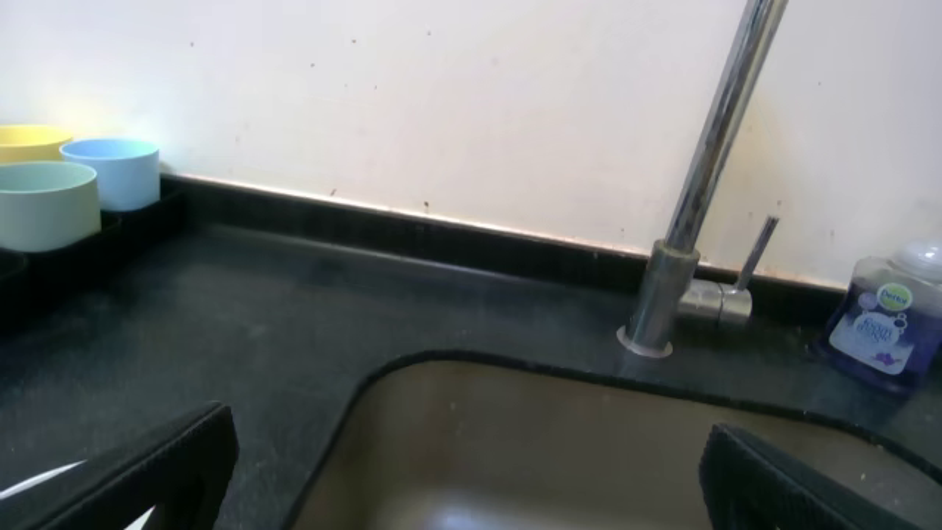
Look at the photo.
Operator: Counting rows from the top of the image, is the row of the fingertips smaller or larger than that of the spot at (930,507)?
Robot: Smaller.
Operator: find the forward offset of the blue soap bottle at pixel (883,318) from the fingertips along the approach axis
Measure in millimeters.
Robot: 258 mm.
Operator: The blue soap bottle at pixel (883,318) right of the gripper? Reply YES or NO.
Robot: YES.
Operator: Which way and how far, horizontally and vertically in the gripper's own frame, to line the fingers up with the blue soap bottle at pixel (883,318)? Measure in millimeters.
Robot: Right: 330 mm, then down: 142 mm.
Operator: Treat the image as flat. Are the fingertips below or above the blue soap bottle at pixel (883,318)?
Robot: Below.
